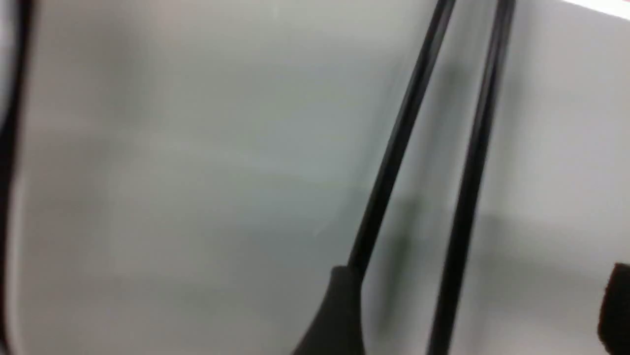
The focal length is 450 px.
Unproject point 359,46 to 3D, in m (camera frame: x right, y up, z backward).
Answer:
(0.011, 0.043, -0.138)

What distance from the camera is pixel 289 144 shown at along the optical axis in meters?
0.147

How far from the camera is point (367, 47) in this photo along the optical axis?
0.138 metres

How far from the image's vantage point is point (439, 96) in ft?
0.475

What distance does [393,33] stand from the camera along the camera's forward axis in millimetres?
137

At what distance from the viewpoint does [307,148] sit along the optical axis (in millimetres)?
148

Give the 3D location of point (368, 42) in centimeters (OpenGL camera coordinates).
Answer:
(1.4, 4.4, -13.8)

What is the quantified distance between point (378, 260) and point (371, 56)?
0.071 m

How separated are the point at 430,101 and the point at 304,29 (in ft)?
0.152

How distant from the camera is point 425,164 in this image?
0.499 feet

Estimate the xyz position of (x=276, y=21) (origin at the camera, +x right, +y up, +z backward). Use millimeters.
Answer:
(-14, 49, -134)

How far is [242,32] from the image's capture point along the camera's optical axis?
0.443 ft

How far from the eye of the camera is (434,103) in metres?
0.145

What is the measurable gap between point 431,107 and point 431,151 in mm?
15

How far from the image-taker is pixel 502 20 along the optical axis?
13.8 cm
